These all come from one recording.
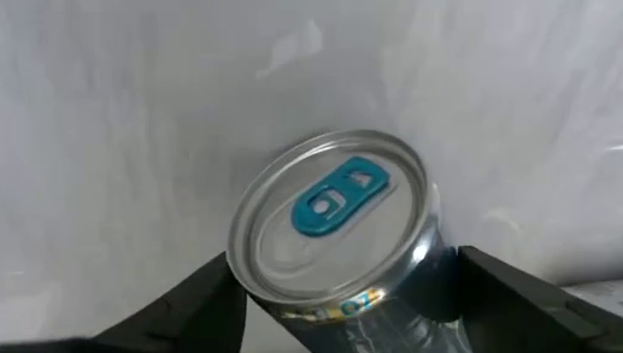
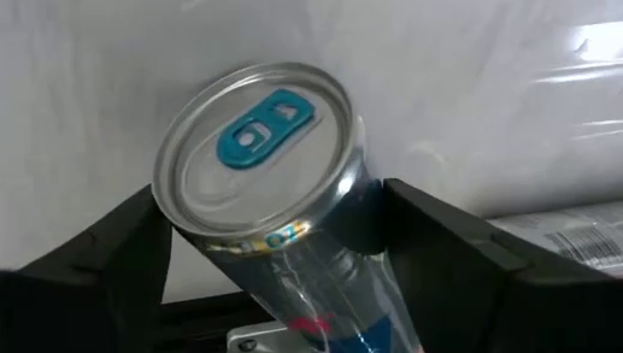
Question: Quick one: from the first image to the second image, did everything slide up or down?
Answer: Up.

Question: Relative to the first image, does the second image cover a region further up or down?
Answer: Down.

